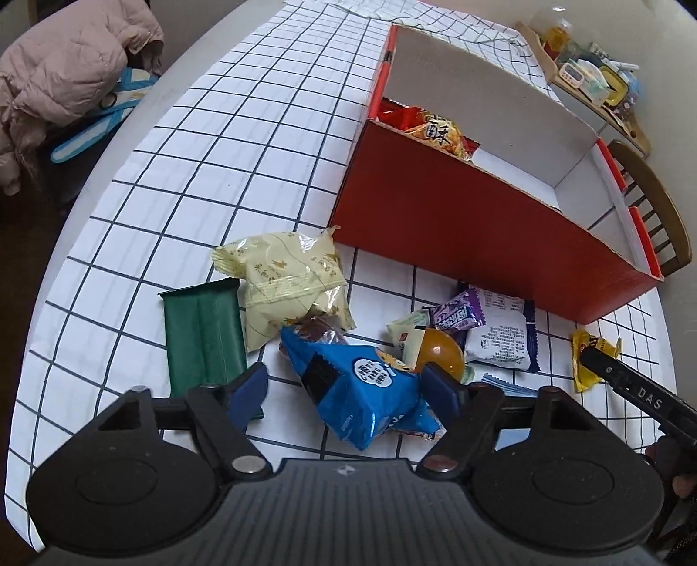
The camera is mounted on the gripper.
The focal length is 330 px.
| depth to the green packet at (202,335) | 177 millimeters |
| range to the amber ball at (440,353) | 188 millimeters |
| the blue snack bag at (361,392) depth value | 124 millimeters |
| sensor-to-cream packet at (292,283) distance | 181 millimeters |
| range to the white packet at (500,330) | 224 millimeters |
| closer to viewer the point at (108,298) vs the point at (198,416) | the point at (198,416) |
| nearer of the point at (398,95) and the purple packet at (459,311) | the purple packet at (459,311) |
